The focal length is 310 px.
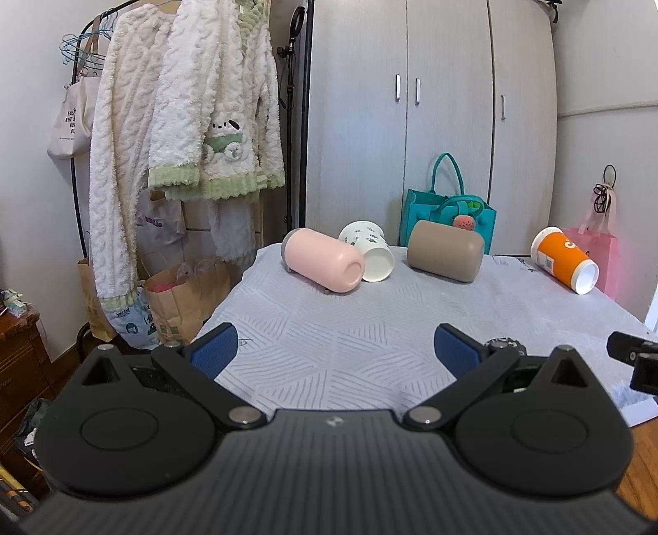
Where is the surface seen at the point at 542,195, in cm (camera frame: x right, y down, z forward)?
(90.5, -25.0, 108.1)

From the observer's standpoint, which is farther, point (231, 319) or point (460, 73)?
point (460, 73)

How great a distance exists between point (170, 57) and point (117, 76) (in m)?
0.259

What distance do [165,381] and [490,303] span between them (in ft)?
1.279

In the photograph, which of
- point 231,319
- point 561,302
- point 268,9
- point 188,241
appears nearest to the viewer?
point 231,319

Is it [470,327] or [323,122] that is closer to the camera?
[470,327]

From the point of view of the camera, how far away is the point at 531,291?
0.405 meters

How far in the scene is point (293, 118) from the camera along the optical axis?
122.1cm

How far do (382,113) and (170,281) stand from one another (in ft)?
3.170

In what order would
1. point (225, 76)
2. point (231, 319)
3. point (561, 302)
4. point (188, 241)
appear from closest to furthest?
point (231, 319) < point (561, 302) < point (225, 76) < point (188, 241)

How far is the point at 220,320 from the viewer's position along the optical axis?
0.296 metres

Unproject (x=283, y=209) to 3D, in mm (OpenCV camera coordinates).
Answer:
(-224, -199, 1373)

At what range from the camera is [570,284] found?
404 mm

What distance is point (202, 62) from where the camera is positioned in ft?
1.799

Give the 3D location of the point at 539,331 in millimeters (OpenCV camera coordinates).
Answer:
(246, 93, 295)

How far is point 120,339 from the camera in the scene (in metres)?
1.114

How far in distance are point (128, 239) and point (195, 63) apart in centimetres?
53.6

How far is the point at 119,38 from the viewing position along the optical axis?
0.535 m

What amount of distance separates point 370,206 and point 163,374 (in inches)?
40.88

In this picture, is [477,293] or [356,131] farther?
[356,131]

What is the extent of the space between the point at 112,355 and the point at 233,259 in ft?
3.467

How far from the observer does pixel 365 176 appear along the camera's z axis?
104.5 cm

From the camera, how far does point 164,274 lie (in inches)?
40.28
